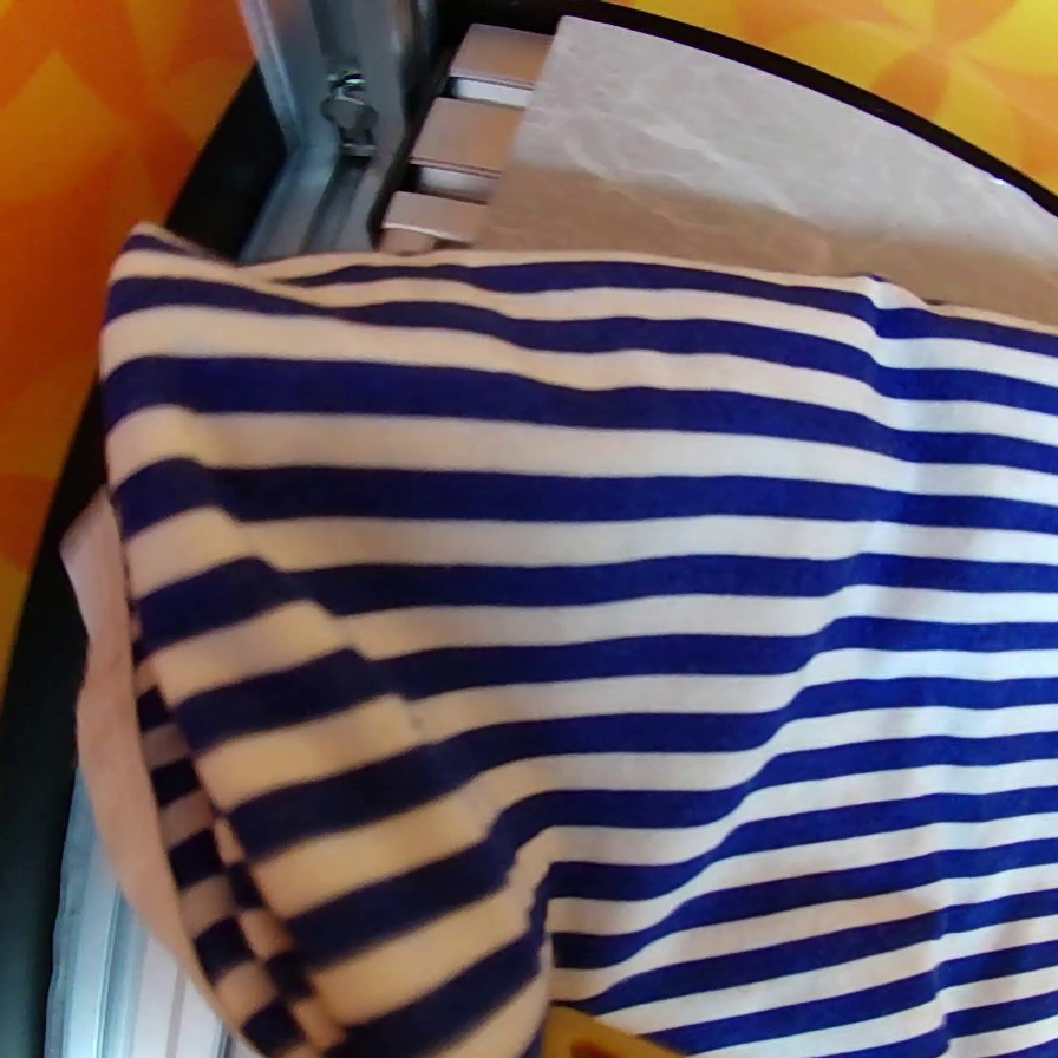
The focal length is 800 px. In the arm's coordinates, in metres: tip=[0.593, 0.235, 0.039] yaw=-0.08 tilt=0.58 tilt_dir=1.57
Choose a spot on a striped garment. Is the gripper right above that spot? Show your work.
Striped garment: pixel (729, 665)
Where the gripper would land: (434, 943)
Gap right in the image ~ 0.040 m
Gap up in the image ~ 0.041 m
Image right, in the arm's axes = (cos(yaw), sin(yaw)) = (cos(-0.08), sin(-0.08)) = (0.997, -0.080)
Image up, in the arm's axes = (-sin(yaw), cos(yaw)) = (0.080, 0.997)
Move = gap right * image right + gap up * image up = 0.040 * (0.997, -0.080) + 0.041 * (0.080, 0.997) = (0.043, 0.038) m
New position = tip + move = (0.593, 0.235) + (0.043, 0.038) = (0.636, 0.273) m
Length of the move = sqrt(0.043**2 + 0.038**2) = 0.057 m
Lined up (within 0.02 m)? 0.057 >= 0.02, so no
